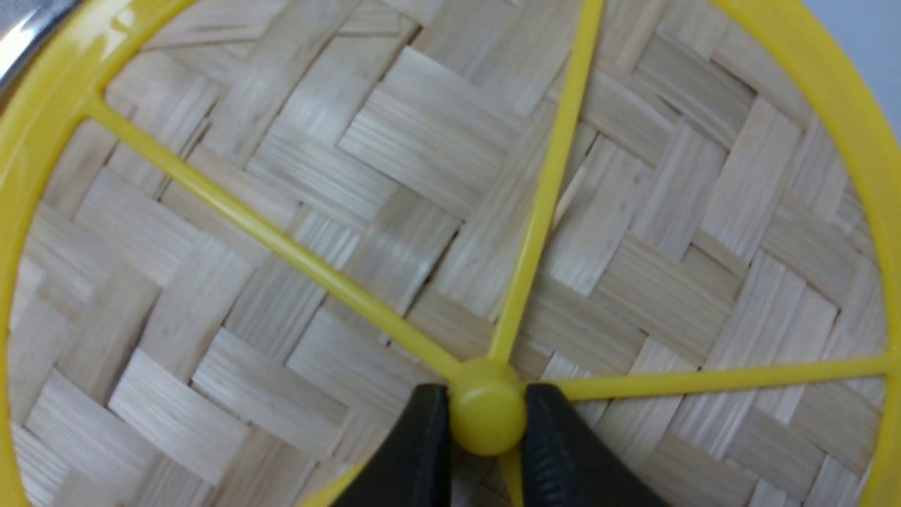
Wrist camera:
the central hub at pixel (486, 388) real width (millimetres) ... 13
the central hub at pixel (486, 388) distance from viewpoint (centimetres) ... 10.8
